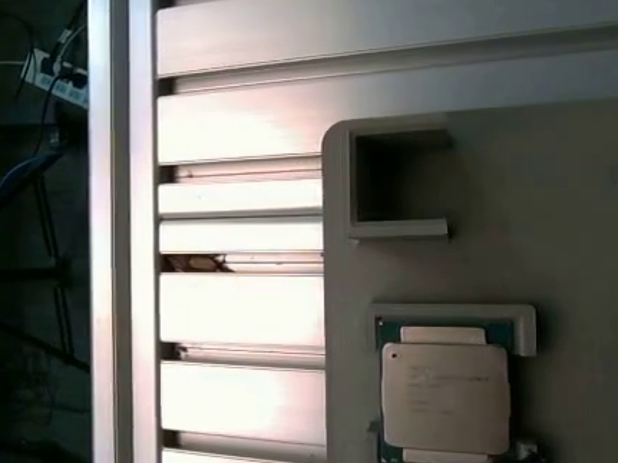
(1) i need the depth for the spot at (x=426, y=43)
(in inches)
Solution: 9.3 in
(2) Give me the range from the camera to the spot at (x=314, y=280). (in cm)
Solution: 23.6 cm
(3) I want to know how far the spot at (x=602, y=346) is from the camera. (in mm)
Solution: 190 mm
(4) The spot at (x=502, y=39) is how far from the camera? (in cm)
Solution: 23.1 cm
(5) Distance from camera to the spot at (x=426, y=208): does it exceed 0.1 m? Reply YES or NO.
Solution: YES
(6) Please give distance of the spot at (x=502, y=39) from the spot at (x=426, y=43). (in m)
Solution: 0.029 m
